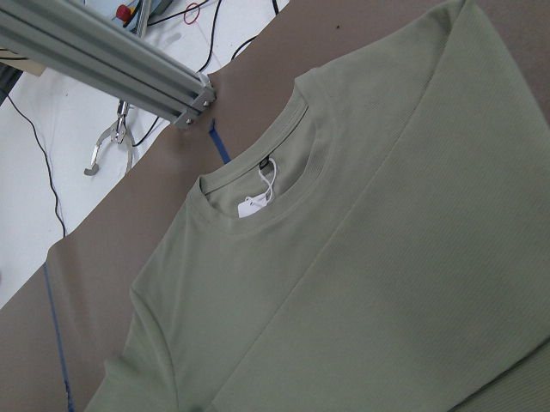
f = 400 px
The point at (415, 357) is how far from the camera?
31.7 cm

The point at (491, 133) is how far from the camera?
31.6 cm

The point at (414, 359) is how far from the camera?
31.7 cm

